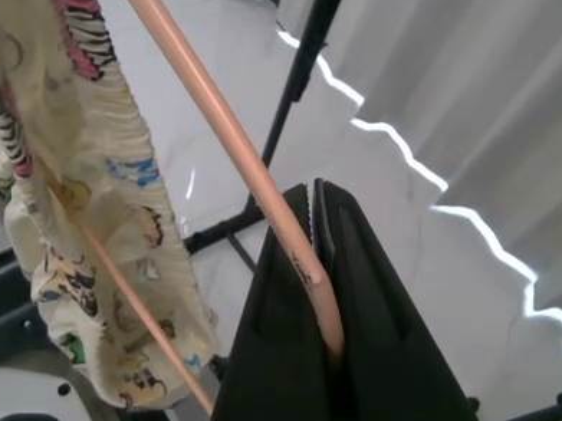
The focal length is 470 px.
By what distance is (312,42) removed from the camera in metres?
0.828

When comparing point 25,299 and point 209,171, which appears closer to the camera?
point 25,299

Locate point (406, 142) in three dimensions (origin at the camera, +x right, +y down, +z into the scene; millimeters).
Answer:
(434, -237, 1627)

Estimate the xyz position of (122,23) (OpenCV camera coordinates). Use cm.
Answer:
(-56.3, -66.4, 162.6)

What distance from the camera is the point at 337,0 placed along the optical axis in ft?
2.515

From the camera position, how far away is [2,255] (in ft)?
1.023

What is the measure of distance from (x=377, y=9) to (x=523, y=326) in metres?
1.071

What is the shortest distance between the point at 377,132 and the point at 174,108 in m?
0.709

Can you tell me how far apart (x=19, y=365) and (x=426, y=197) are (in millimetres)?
1409

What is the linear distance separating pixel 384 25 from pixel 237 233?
2.733ft

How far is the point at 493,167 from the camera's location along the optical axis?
137.5 cm

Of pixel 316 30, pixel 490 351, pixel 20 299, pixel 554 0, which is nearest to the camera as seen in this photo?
pixel 20 299

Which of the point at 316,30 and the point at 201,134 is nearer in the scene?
the point at 316,30

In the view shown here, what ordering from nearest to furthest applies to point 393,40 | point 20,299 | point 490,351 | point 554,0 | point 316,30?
point 20,299, point 316,30, point 554,0, point 490,351, point 393,40

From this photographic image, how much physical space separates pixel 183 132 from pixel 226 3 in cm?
75.1

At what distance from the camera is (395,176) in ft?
5.122

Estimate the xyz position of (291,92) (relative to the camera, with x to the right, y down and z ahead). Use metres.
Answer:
(0.019, -0.233, 0.914)

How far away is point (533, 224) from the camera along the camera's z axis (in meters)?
1.355

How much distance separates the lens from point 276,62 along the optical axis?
174.3cm

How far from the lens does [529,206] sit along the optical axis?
134.9 cm

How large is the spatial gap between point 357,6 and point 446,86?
1.364ft

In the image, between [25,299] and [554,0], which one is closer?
[25,299]

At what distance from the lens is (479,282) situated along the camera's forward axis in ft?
4.579
